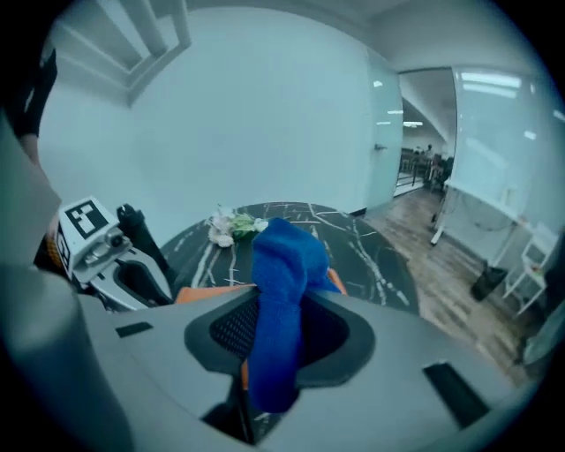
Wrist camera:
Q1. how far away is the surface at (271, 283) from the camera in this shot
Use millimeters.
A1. The camera is 91 millimeters from the surface at (271, 283).

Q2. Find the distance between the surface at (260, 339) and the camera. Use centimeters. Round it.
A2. 8 centimeters or so.

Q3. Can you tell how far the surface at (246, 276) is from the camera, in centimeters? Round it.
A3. Around 29 centimeters.

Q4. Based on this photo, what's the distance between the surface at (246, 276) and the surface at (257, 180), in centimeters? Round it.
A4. Straight line: 96 centimeters.

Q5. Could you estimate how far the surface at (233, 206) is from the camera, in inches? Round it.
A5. Depth: 44 inches.

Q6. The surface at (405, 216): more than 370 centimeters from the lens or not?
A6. no

